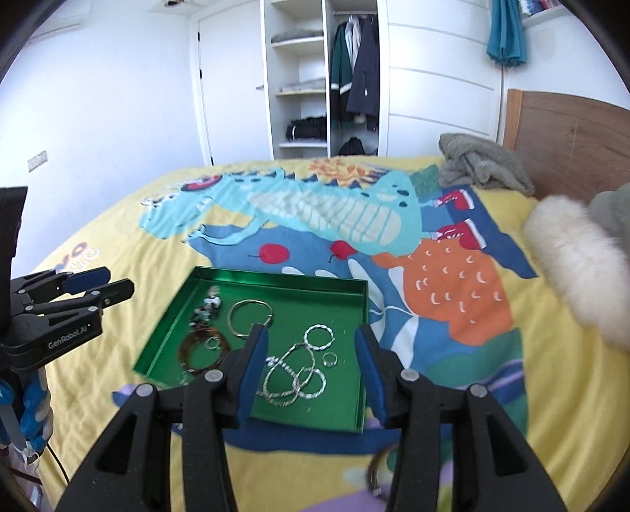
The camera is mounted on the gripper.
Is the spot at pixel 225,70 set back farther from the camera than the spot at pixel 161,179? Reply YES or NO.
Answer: YES
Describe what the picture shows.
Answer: A gripper with blue-tipped fingers reaches over a green tray of bracelets and other jewelry on a bed with a colorful patterned cover, with a second gripper at the left and an open wardrobe in the background.
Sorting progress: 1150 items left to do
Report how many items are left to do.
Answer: 1150 items
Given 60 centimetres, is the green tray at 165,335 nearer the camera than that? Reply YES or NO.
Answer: YES
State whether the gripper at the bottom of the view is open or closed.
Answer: The gripper is open, with a clear gap between its two fingers.
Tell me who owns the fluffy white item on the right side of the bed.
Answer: The photo can't show who owns it, so I can't tell.
